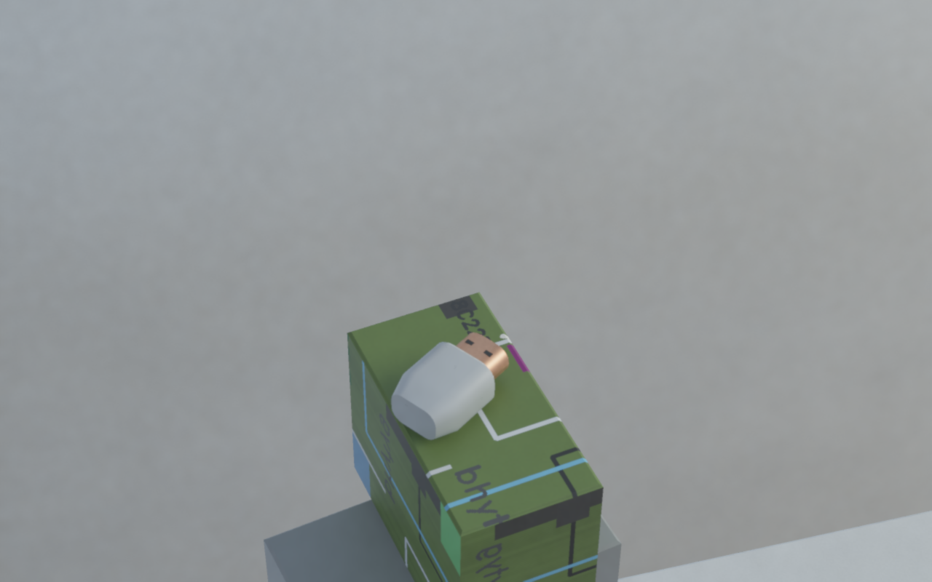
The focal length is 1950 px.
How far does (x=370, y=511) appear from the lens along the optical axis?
0.49m

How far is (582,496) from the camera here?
0.43 m

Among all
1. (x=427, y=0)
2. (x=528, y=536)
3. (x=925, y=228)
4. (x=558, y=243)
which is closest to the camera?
(x=528, y=536)

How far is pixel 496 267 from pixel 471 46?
0.13m

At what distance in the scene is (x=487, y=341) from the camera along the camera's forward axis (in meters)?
0.44

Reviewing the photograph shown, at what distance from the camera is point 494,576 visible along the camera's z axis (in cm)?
43.3

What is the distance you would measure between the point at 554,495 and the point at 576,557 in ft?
0.08

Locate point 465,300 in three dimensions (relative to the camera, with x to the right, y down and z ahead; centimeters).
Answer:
(0.0, 0.2, 46.8)

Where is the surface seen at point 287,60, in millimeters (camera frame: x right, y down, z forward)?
(-70, -91, 773)

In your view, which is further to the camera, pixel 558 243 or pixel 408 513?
pixel 558 243

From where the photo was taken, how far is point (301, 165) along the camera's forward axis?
81.3 cm

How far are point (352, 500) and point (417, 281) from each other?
5.84 inches

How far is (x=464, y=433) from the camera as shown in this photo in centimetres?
43.8

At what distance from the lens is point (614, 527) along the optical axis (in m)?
1.05

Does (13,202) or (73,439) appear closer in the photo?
(13,202)

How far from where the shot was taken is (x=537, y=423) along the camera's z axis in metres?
0.44

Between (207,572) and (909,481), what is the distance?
39.4cm
